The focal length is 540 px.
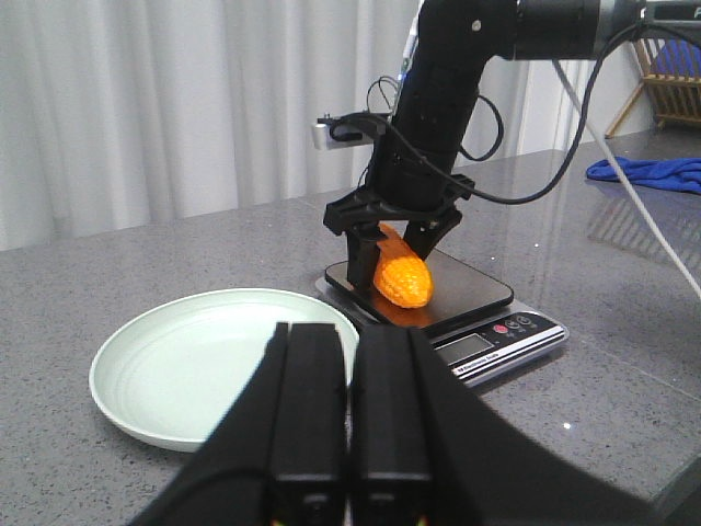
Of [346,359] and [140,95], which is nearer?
[346,359]

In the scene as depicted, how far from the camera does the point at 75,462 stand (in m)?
0.341

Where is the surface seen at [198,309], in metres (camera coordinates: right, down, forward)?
(-0.137, 0.064, 0.484)

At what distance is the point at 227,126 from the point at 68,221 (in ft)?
0.810

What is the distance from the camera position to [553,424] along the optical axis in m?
0.377

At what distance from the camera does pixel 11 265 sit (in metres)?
0.622

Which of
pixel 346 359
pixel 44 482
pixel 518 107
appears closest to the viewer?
pixel 44 482

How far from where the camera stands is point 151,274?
0.602 metres

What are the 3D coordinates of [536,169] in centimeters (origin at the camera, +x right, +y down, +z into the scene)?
(36.2, -13.6, 105.6)

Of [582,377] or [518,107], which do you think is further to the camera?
[518,107]

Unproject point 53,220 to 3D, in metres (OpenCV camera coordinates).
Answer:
(-0.388, -0.023, 0.704)

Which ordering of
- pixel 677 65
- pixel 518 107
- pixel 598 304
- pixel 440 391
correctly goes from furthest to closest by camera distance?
pixel 677 65 > pixel 518 107 > pixel 598 304 > pixel 440 391

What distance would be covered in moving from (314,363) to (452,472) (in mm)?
36

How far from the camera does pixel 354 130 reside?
45.4 cm

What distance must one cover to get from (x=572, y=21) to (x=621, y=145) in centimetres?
101.5

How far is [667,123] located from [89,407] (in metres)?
1.498

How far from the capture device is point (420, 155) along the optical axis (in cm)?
40.5

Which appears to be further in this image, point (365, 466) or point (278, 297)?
point (278, 297)

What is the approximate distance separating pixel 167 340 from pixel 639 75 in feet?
4.276

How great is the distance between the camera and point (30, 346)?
1.518 ft

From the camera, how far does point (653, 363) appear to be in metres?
0.448

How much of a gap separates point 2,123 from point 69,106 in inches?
3.11

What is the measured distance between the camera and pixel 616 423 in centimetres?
37.9
